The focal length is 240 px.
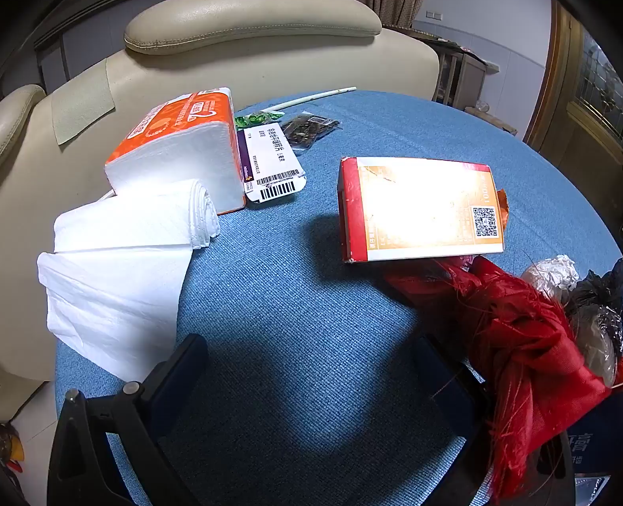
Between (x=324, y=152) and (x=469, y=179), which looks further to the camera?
(x=324, y=152)

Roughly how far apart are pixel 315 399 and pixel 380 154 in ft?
0.743

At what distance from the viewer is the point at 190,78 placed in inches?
10.51

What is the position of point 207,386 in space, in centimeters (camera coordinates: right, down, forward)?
(-4.9, 6.2, 9.5)

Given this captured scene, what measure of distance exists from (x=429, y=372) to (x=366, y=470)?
0.052 m

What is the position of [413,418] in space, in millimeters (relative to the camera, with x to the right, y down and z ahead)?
(47, 74, 85)

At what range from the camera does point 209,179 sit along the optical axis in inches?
5.48

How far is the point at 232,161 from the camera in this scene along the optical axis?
0.455 ft

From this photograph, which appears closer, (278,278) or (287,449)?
(287,449)

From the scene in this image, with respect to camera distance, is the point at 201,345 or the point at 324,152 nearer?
the point at 201,345

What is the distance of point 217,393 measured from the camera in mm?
93

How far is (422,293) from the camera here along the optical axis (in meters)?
0.112

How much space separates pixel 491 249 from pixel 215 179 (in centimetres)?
15.8

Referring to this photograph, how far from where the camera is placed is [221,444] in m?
0.077

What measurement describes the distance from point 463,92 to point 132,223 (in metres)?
2.112

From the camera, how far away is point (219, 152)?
5.09 inches

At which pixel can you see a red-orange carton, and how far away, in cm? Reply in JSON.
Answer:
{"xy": [417, 208], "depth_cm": 9.2}

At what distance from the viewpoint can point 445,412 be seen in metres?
0.068
